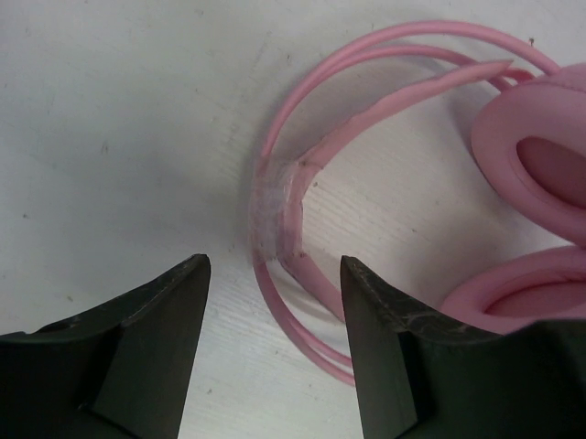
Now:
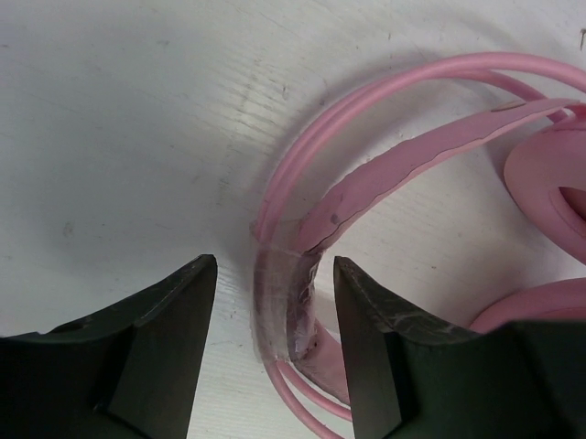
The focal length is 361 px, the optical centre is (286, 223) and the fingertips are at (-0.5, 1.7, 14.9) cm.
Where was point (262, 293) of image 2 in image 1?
[258, 197]
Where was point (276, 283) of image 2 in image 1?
[271, 188]
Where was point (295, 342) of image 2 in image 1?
[283, 245]
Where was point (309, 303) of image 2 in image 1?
[297, 216]
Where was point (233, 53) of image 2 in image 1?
[251, 24]
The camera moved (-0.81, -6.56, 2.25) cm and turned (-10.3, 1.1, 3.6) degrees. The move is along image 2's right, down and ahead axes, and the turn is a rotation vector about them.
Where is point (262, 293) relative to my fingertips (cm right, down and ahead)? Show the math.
In image 1: (258, 197)
Lens distortion: small
Without the rotation = (258, 197) rotated by (10.3, -1.1, -3.6) degrees = (246, 132)
Parallax in y = 132 - 293 = -161 px
Pixels from centre = 132 - 223 = -91 px
Depth = (focal length · move down - pixels from centre · move ahead) / parallax = (361 · (-6.56) - (-91) · 2.25) / (-161) = (-2368.16 - (-204.75)) / (-161) = -2163.41 / (-161) = 13.4 cm
Right of the camera = (x - centre x) · depth / focal length = (262 - 286) · 13.4 / 361 = -0.9 cm
Down from the camera = (y - centre y) · depth / focal length = (293 - 223) · 13.4 / 361 = 2.6 cm
From the fingertips = (right, down, depth) - fingertips = (-0.9, 2.6, 13.4) - (-0.5, 1.7, 14.9) = (-0.4, 0.9, -1.5) cm
Would closing now pinch that exact spot? yes
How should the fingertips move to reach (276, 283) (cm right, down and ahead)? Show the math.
In image 1: (271, 188)
Lens distortion: small
Without the rotation = (271, 188) rotated by (10.3, -1.1, -3.6) degrees = (259, 122)
Parallax in y = 122 - 283 = -161 px
Pixels from centre = 122 - 223 = -101 px
Depth = (focal length · move down - pixels from centre · move ahead) / parallax = (361 · (-6.56) - (-101) · 2.25) / (-161) = (-2368.16 - (-227.25)) / (-161) = -2140.91 / (-161) = 13.3 cm
Right of the camera = (x - centre x) · depth / focal length = (276 - 286) · 13.3 / 361 = -0.4 cm
Down from the camera = (y - centre y) · depth / focal length = (283 - 223) · 13.3 / 361 = 2.2 cm
From the fingertips = (right, down, depth) - fingertips = (-0.4, 2.2, 13.3) - (-0.5, 1.7, 14.9) = (0.1, 0.5, -1.6) cm
Would closing now pinch that exact spot? yes
